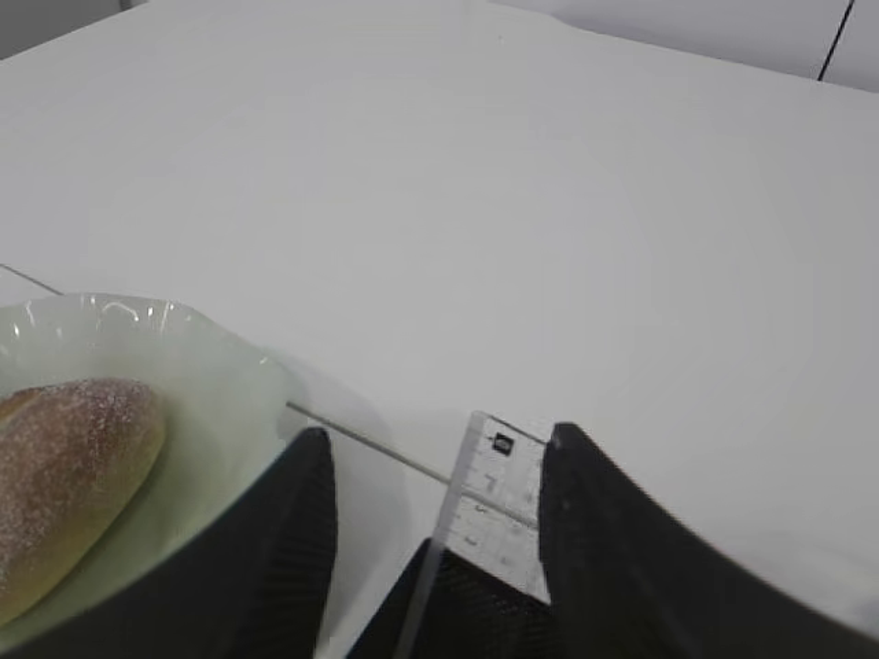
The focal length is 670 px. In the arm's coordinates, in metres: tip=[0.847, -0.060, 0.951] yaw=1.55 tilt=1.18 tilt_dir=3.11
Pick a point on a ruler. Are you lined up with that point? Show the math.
Ruler: pixel (495, 500)
Where the gripper would land if lowered vertically: (427, 645)
Offset right in the image ~ 0.017 m
Offset up in the image ~ 0.016 m
Image right, in the arm's axes = (cos(yaw), sin(yaw)) = (cos(1.55), sin(1.55)) = (0.021, 1.000)
Image up, in the arm's axes = (-sin(yaw), cos(yaw)) = (-1.000, 0.021)
Move = offset right * image right + offset up * image up = 0.017 * (0.021, 1.000) + 0.016 * (-1.000, 0.021) = (-0.016, 0.017) m
Target = tip + move = (0.847, -0.060) + (-0.016, 0.017) = (0.831, -0.043) m
Length of the move = sqrt((-0.016)**2 + 0.017**2) = 0.023 m
Lined up (within 0.02 m)? 0.023 >= 0.02, so no
